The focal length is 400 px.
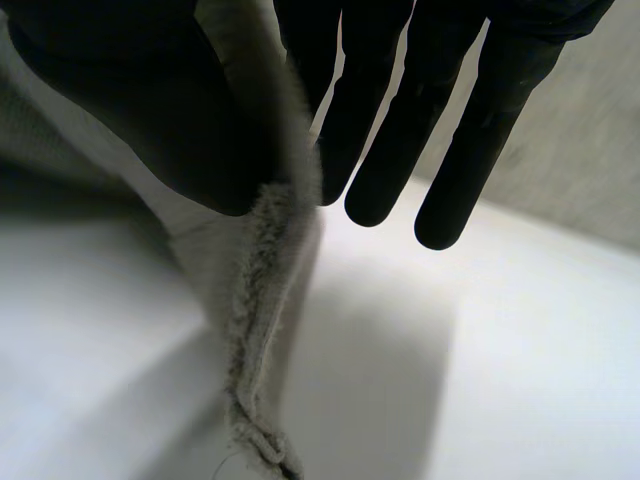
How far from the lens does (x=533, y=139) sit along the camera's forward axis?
0.52 meters

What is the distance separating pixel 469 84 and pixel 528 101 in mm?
78

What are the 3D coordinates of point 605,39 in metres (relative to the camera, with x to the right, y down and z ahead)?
(0.342, -0.233, 0.461)

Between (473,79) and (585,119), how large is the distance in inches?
5.76

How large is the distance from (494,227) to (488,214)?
66 millimetres

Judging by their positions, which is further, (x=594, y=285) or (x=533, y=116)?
(x=533, y=116)

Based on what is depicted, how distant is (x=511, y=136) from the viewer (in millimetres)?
527

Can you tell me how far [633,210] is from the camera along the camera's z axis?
493 millimetres

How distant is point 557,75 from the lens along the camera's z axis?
48.9 centimetres

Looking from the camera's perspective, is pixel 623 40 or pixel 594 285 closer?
pixel 594 285

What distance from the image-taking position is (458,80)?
533 mm

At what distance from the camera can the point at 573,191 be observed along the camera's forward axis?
0.51 meters

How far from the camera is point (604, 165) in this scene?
0.49m

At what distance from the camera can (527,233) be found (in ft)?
1.48

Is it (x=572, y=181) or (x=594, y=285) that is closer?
(x=594, y=285)

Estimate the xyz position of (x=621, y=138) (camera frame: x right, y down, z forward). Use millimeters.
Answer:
(375, -121, 479)

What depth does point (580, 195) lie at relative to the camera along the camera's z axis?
51.2cm

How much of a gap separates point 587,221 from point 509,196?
0.10 metres

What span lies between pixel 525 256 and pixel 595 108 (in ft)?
0.86

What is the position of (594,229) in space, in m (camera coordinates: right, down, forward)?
(0.367, -0.010, 0.515)

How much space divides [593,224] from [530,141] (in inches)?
5.39
